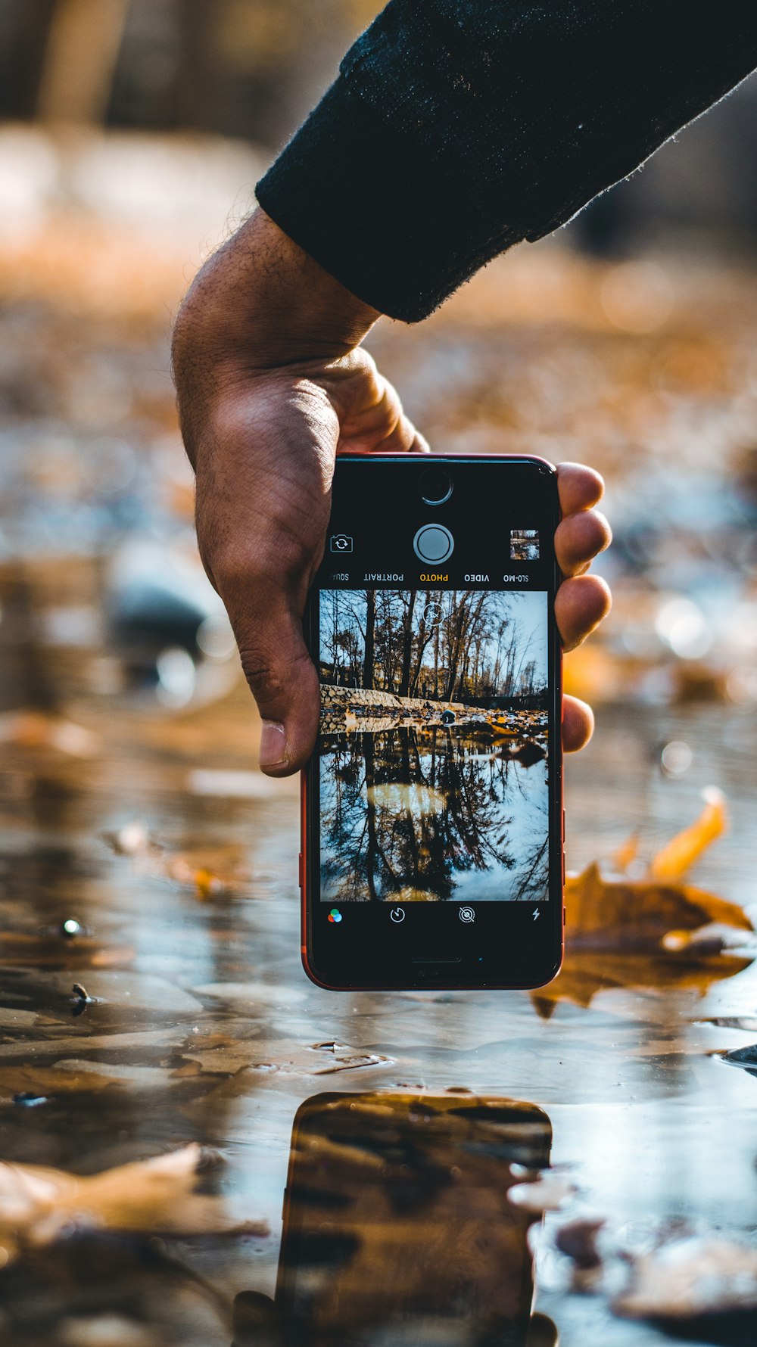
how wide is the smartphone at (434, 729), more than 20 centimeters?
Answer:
No
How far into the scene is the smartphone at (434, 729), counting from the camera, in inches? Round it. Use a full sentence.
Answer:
In camera coordinates, the smartphone at (434, 729) has a depth of 26 inches.
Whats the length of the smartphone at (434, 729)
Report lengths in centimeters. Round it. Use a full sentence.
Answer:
The true length of the smartphone at (434, 729), not its pixel size, is 16 centimeters.
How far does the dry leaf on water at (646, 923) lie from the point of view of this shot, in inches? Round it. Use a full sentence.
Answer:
The dry leaf on water at (646, 923) sits 28 inches from the camera.
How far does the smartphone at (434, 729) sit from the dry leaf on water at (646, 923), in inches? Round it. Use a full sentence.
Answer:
The segment joining the dry leaf on water at (646, 923) and the smartphone at (434, 729) has a length of 4 inches.
